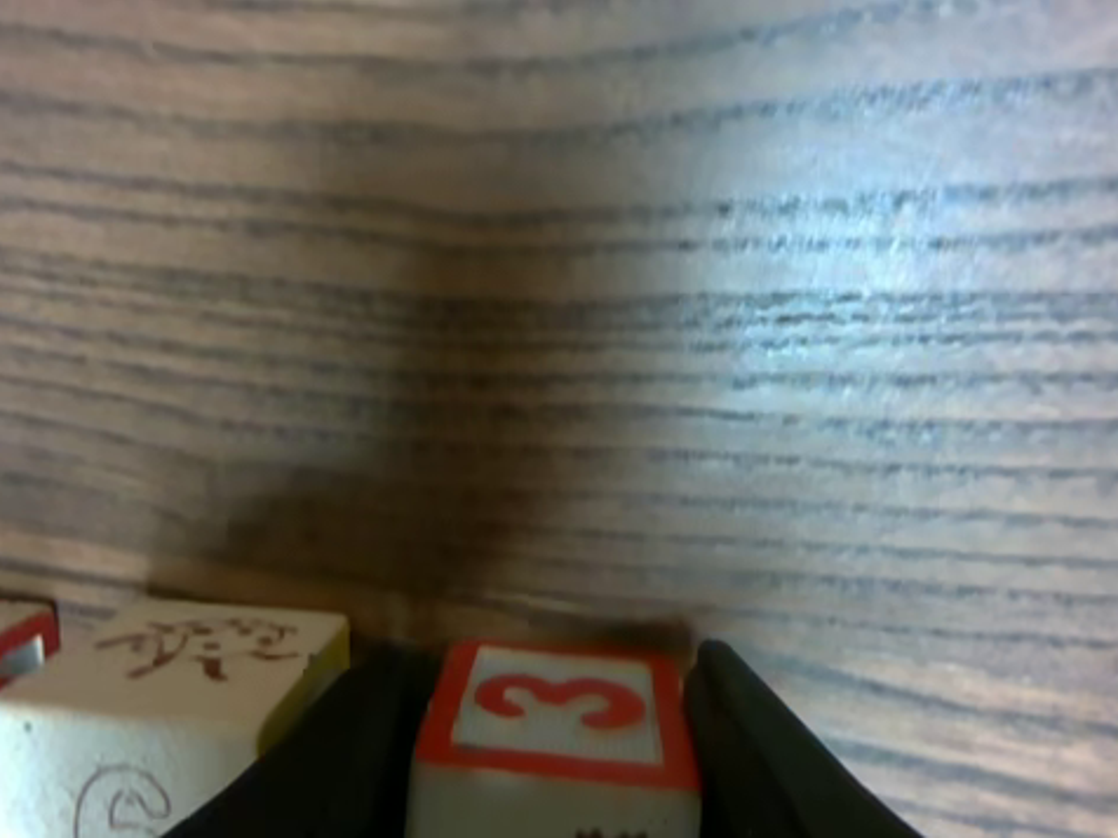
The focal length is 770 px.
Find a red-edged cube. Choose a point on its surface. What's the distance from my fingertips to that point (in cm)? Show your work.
Where the fingertips would meet: pixel (522, 687), depth ≈ 9.5 cm
Red-edged cube: pixel (553, 757), depth ≈ 7.4 cm
Forward = object depth - fingertip depth = 7.4 - 9.5 = -2.1 cm
Right of the fingertips ≈ 0.3 cm
Down from the fingertips ≈ -0.1 cm
Straight-line distance = √(forward² + right² + down²) = √((-2.1)² + 0.3² + (-0.1)²) = 2.1 cm
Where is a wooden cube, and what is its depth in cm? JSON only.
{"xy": [123, 733], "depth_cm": 7.9}
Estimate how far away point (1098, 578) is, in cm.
9.7
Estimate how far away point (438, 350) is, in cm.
10.0
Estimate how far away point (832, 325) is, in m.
0.096
